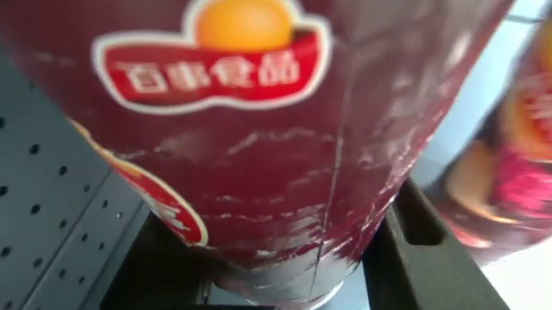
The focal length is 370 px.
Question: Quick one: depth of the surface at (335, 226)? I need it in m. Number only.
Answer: 0.065

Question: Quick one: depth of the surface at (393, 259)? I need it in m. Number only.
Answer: 0.079

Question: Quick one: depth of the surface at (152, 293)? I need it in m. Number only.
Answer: 0.072

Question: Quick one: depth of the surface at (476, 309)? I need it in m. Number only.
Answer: 0.067

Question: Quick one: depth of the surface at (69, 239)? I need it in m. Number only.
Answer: 0.226

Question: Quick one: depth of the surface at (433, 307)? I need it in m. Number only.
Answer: 0.067

